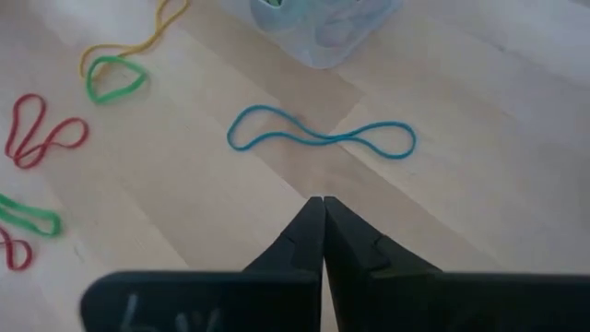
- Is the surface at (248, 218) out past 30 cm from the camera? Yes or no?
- No
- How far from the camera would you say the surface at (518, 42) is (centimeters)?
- 23.2 cm
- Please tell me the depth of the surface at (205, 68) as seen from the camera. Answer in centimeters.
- 27.7 cm
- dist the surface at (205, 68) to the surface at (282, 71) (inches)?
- 2.9 in
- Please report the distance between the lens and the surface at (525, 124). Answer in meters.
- 0.210 m
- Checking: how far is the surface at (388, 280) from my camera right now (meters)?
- 0.054 m
